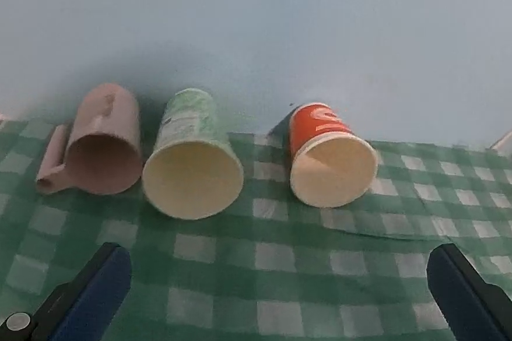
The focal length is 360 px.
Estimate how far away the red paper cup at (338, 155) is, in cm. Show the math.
True size ≈ 8.5 cm
Edges: (291, 155), (376, 155)
Apparent size = 376 − 291 = 85 px
Depth = focal length × true size ÷ apparent size = 360 × 8.5 ÷ 85 = 36.0 cm
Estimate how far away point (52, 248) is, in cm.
24.9
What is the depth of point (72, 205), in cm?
29.0
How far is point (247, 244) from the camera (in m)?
0.309
